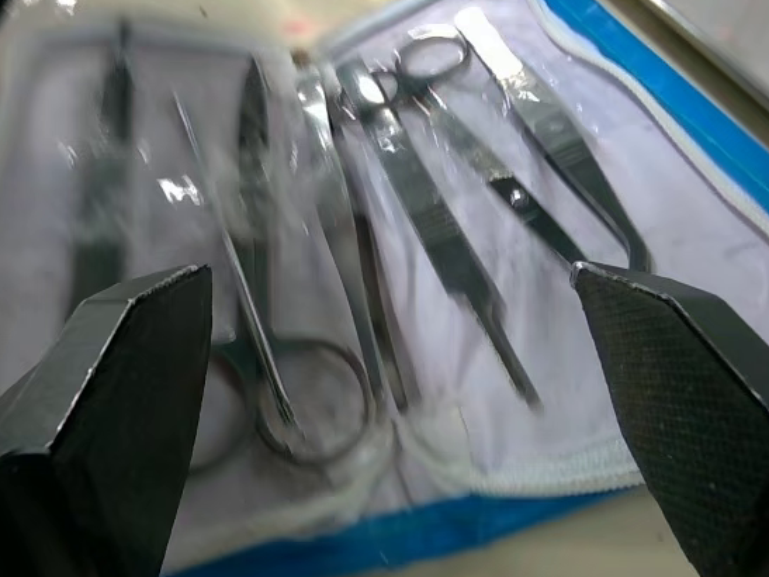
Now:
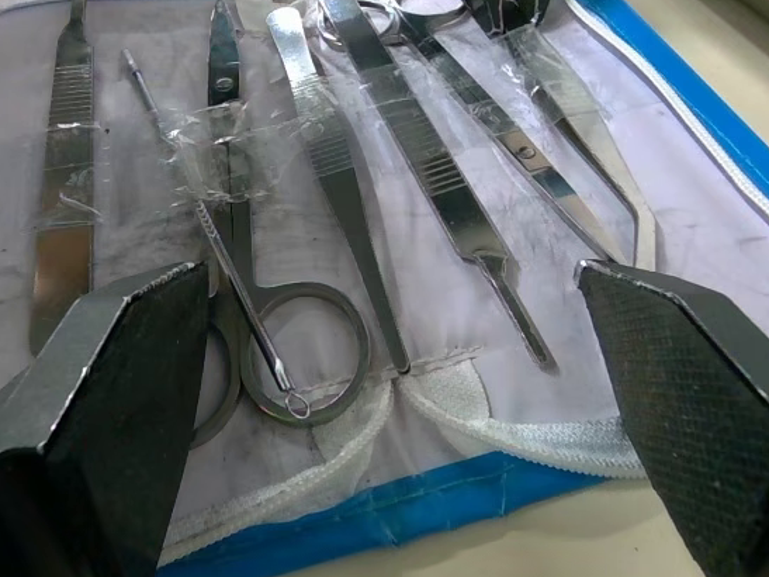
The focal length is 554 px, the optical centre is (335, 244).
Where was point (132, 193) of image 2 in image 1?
[164, 223]
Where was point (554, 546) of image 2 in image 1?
[530, 573]
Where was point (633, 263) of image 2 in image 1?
hidden
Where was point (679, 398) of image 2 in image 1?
on the gripper
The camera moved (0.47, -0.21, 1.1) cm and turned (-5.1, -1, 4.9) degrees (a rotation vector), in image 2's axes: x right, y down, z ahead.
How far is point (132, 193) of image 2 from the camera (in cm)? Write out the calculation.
Match in image 1: (164, 223)
Lens distortion: small
Without the rotation = (164, 223) rotated by (5.1, 1, -4.9) degrees = (170, 188)
Parallax in x = 170 − 132 = 38 px
Pixels from centre = 170 − 335 = -165 px
Depth = (focal length × move right − pixels from centre × move ahead) ÷ parallax = (554 × 0.47 − (-165) × 1.1) ÷ 38 = (260.38 − (-181.5)) ÷ 38 = 441.88 ÷ 38 = 11.6 cm
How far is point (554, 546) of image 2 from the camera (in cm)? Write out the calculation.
Match in image 1: (530, 573)
Lens distortion: small
Without the rotation = (530, 573) rotated by (5.1, 1, -4.9) degrees = (556, 494)
Parallax in y = 494 − 546 = -52 px
Pixels from centre = 494 − 244 = 250 px
Depth = (focal length × move down − pixels from centre × move ahead) ÷ parallax = (554 × (-0.21) − 250 × 1.1) ÷ (-52) = (-116.34 − 275) ÷ (-52) = -391.34 ÷ (-52) = 7.5 cm
